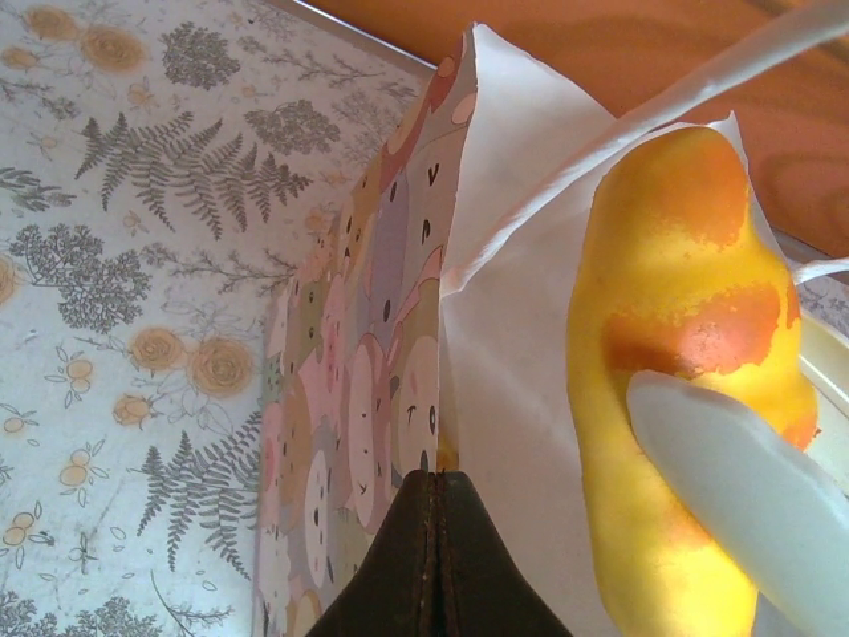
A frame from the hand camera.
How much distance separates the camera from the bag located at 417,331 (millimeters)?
126

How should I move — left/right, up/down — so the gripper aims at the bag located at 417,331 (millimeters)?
4 to the left, 13 up

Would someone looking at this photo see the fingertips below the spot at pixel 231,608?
no

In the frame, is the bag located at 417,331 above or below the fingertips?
above

